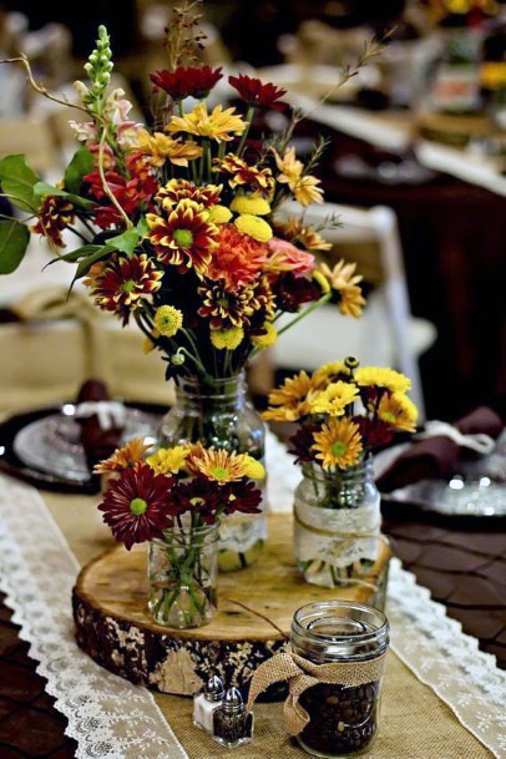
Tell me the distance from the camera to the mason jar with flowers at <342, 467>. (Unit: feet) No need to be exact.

about 6 ft

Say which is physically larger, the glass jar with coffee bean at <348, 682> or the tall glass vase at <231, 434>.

the tall glass vase

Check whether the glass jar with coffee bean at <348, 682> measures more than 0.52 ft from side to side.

no

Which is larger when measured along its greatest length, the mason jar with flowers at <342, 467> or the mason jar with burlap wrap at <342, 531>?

the mason jar with flowers

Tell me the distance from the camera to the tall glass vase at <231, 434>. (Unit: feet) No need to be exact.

about 6 ft

